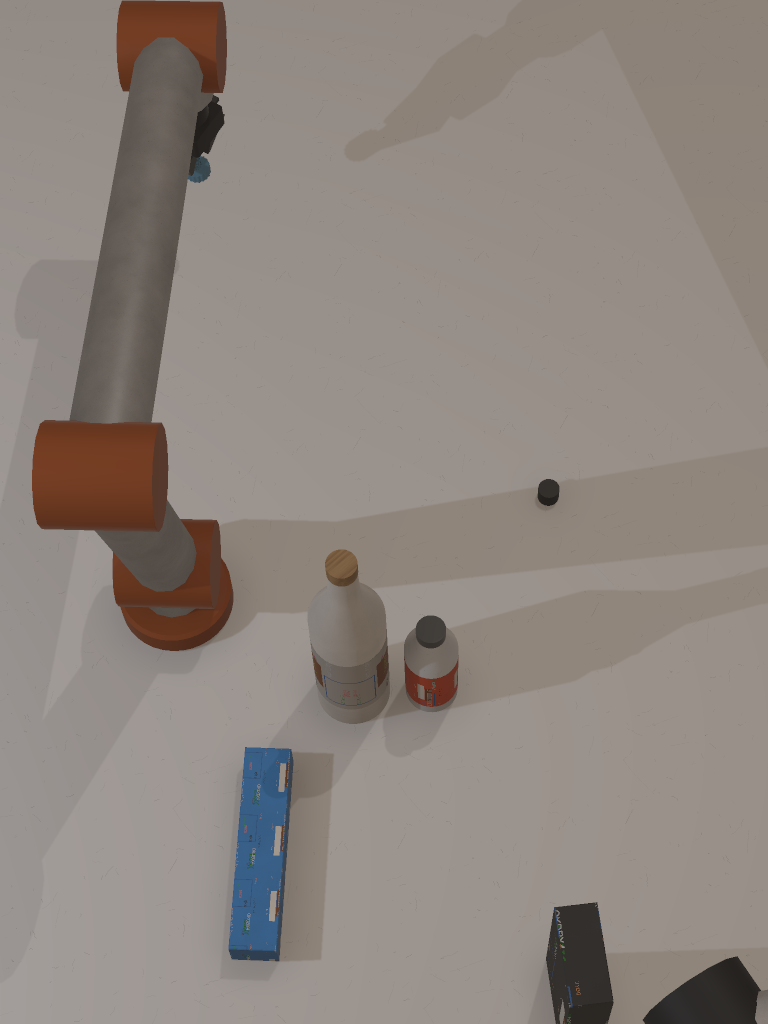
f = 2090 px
depth reading for point (621, 780) = 7 ft.
depth to point (168, 334) = 8 ft.
more distant: the bottle at (349, 643) or point (45, 294) = Point (45, 294).
camera-to-box at (261, 855) distance = 7 ft.
the cap at (548, 492) z distance from camera = 7 ft.
